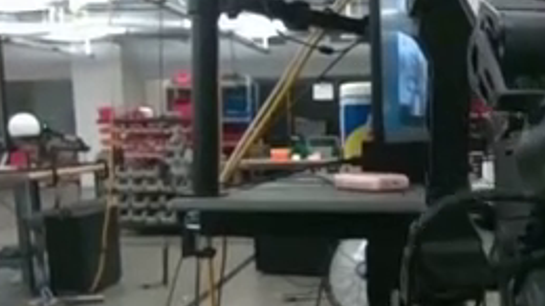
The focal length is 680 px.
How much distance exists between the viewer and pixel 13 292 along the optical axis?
3.83 metres

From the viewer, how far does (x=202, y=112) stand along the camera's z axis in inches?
48.76

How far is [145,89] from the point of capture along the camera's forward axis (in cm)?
455.2

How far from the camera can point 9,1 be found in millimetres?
4467

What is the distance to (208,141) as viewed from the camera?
1.25 metres

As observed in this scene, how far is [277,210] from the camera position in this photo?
1.14 metres

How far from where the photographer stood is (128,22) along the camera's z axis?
4498 mm

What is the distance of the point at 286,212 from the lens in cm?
113.2

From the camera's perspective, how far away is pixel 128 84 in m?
4.55
